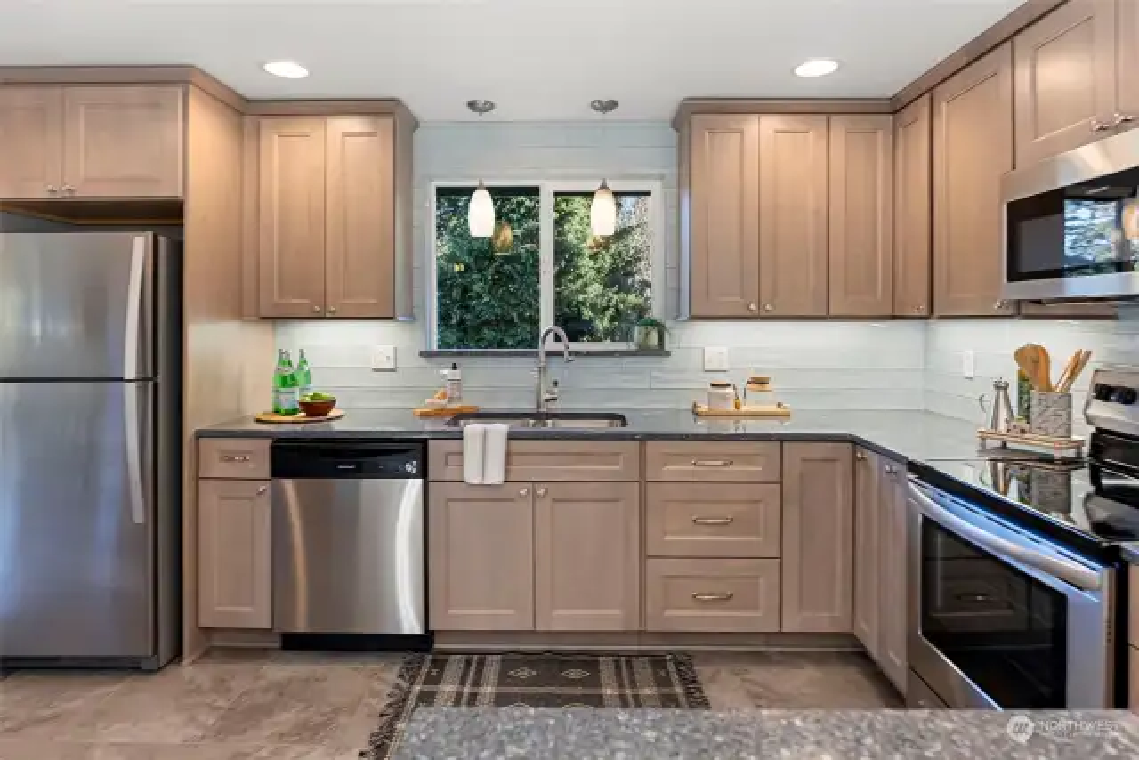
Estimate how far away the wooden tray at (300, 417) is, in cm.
330.7
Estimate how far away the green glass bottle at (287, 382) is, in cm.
341.0
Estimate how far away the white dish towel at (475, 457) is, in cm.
300.0
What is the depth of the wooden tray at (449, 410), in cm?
350.8
